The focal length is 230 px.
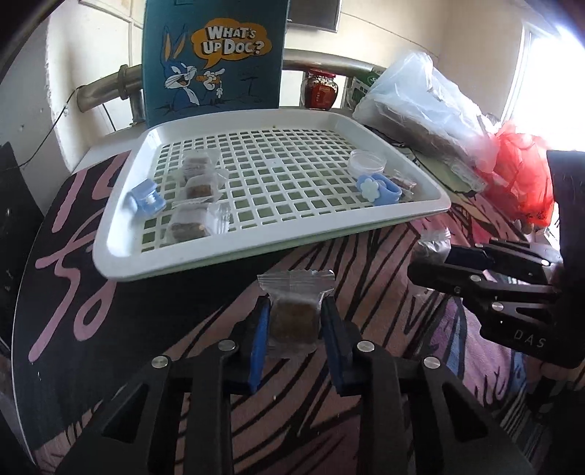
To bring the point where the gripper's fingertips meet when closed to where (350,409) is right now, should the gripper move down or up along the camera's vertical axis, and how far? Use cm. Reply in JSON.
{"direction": "down", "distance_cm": 5.6}

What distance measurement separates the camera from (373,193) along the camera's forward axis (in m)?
0.193

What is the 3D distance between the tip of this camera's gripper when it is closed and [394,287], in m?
0.080

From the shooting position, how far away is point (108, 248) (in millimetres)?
104

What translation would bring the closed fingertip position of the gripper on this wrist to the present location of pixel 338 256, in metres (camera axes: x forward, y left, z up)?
(0.038, -0.034, 0.026)

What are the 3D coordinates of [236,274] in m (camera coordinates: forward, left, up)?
(0.148, 0.039, -0.020)

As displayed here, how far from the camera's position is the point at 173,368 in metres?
0.065

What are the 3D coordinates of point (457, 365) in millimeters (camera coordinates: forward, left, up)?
(113, -119, -88)

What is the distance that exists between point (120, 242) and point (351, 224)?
0.515 ft

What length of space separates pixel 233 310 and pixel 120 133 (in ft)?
1.490

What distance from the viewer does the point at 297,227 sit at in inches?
5.13

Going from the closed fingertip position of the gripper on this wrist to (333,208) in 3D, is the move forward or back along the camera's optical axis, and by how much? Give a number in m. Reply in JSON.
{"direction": "forward", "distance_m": 0.058}

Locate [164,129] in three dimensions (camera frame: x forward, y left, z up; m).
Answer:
(0.241, 0.177, 0.159)

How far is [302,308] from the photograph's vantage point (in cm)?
11.1

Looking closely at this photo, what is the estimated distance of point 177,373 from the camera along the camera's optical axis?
0.211 ft

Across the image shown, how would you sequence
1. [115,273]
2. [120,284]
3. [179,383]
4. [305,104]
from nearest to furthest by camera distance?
[179,383], [115,273], [120,284], [305,104]

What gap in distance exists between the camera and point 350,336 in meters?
0.086

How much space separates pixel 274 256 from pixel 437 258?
11.6cm

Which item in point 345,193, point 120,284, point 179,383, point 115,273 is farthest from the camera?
point 345,193

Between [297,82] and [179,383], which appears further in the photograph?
[297,82]

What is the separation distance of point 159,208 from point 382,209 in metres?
0.166

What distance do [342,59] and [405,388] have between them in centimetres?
65.7

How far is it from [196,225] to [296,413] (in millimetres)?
127

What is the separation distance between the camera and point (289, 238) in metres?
0.125

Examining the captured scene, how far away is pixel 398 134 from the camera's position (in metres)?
0.362

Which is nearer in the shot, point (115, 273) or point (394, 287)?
point (115, 273)

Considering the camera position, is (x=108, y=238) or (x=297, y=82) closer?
(x=108, y=238)
